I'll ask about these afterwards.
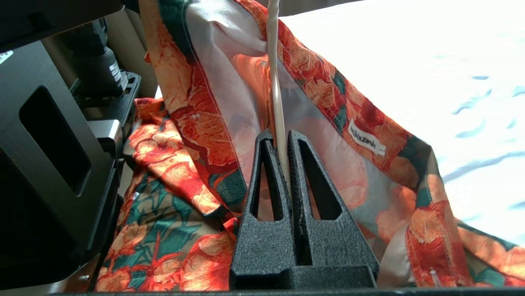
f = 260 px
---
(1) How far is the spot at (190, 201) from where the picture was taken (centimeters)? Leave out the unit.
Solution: 34.6
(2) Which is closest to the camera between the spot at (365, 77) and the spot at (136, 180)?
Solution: spot at (136, 180)
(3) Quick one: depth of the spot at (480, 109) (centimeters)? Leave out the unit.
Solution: 41.7
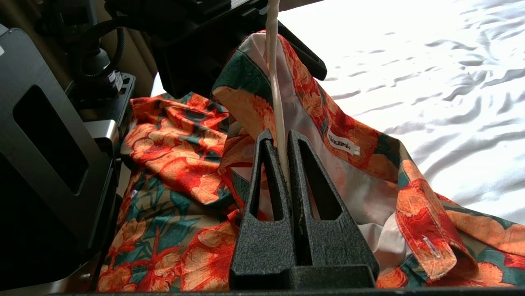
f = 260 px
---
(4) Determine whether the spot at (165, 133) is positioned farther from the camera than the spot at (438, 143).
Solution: Yes.
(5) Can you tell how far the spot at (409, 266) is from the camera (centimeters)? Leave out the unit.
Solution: 21.9
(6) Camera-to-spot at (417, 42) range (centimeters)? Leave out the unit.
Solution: 56.2
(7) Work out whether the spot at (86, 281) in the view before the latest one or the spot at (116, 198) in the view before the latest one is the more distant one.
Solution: spot at (116, 198) in the view before the latest one
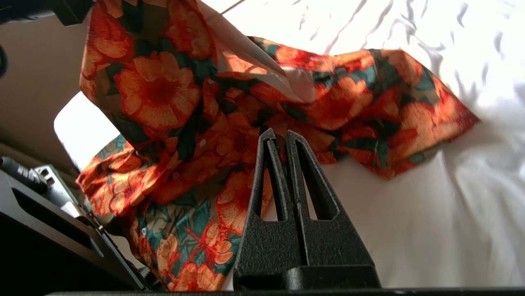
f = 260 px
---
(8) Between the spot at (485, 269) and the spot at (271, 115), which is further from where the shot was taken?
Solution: spot at (271, 115)
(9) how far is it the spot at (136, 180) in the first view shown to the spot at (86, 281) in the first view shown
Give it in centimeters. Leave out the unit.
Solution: 15.0
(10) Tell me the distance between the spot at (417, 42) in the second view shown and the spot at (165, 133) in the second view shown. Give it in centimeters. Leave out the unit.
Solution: 55.3
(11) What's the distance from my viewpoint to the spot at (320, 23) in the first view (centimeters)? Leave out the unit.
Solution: 73.0
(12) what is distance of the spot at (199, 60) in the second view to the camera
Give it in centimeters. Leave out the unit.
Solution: 19.7
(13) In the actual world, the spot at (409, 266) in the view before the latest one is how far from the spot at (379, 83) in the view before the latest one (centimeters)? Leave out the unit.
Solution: 35.5
